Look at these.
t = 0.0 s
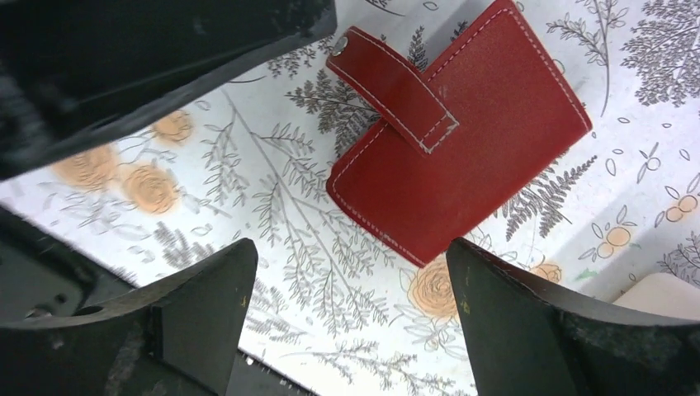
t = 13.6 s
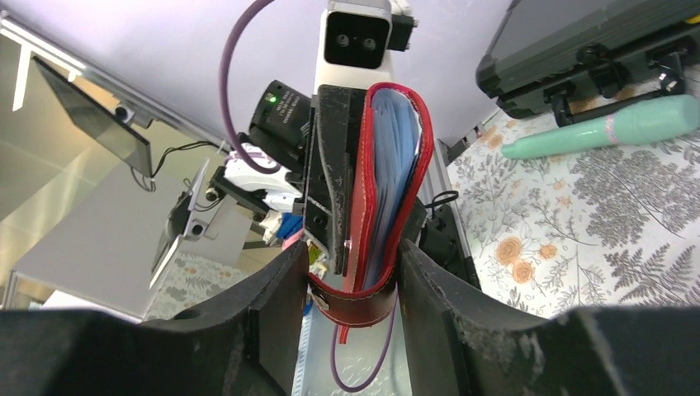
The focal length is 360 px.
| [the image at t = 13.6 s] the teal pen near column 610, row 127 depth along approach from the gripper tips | 23.2 cm |
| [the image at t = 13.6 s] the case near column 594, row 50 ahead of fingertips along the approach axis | 31.3 cm |
